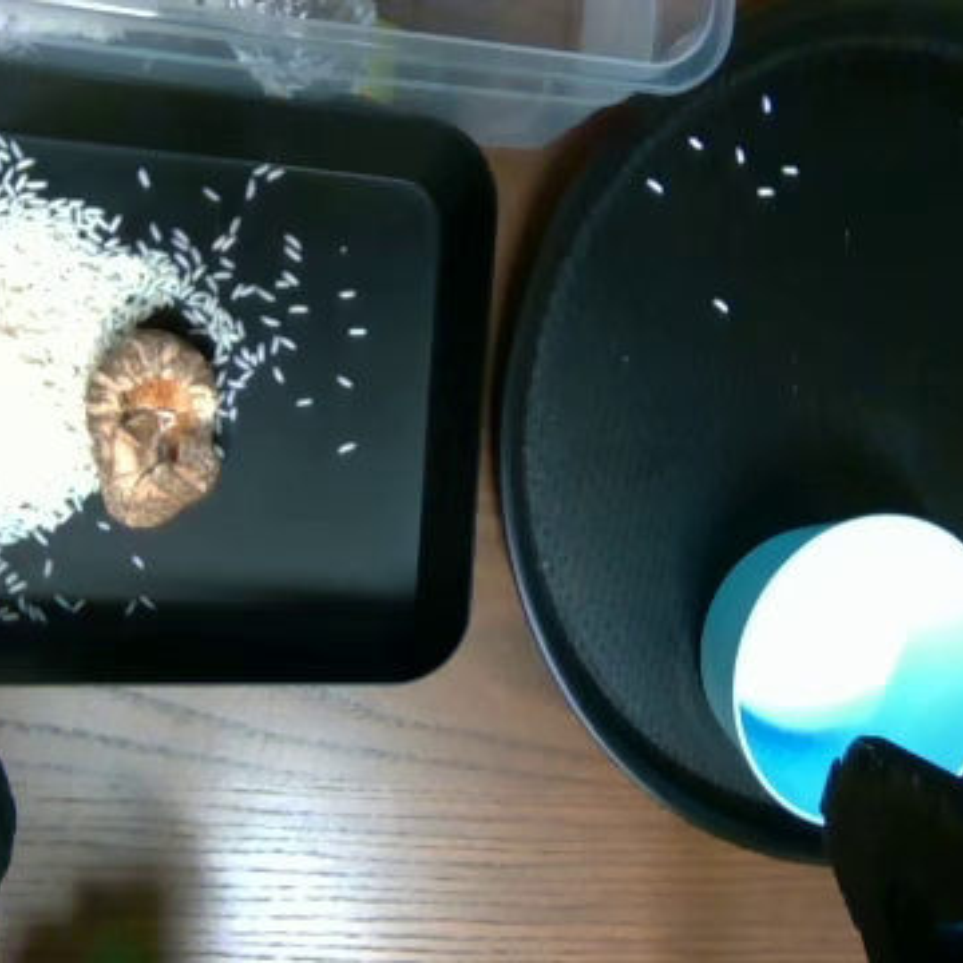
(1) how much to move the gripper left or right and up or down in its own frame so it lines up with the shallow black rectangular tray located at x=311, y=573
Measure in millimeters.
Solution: 40 mm to the left, then 100 mm down.
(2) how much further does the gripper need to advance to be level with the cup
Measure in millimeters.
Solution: Approx. 227 mm.
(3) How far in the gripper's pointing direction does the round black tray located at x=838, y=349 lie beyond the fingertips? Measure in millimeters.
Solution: Approx. 278 mm.
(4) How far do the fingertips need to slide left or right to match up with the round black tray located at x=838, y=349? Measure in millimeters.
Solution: 174 mm to the right.
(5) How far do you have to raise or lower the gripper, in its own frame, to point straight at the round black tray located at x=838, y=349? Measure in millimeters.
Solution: 36 mm down.
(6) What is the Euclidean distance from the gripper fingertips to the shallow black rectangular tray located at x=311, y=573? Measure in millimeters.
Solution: Approx. 231 mm.
